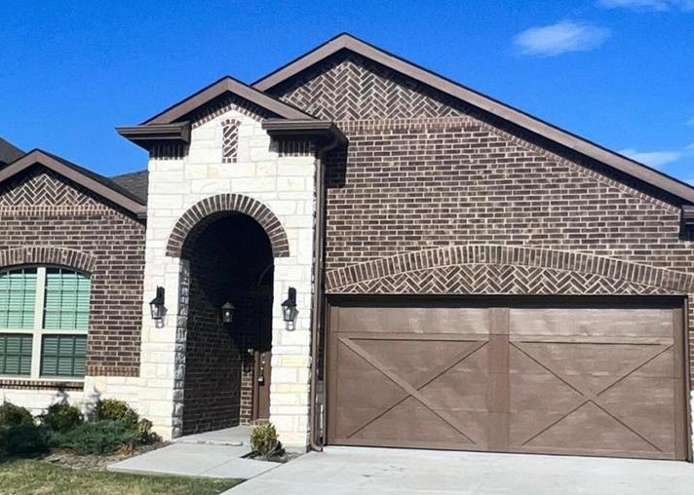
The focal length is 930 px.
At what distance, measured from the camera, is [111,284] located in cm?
1563

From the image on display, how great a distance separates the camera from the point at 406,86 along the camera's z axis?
49.3 feet

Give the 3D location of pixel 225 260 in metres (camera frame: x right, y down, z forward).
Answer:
(-2.13, 0.23, 16.33)

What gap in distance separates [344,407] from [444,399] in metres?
1.59

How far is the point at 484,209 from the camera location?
14379 mm

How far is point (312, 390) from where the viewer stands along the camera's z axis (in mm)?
14095

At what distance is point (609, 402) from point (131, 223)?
8.29 metres

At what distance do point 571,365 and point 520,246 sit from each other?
1.96 metres

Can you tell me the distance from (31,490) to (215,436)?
14.7 ft

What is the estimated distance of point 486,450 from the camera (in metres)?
14.2

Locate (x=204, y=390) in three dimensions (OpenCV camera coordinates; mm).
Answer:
(-2370, 2369, 15412)

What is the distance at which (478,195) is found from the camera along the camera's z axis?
14.4 meters

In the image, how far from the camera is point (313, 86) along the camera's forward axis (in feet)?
50.9

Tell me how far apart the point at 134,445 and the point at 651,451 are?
7.58 metres

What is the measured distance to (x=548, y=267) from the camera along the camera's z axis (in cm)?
1412

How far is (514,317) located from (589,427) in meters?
1.96

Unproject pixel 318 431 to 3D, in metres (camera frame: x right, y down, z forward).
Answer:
(-0.44, 2.83, 14.31)

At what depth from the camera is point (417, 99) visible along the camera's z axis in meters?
14.9
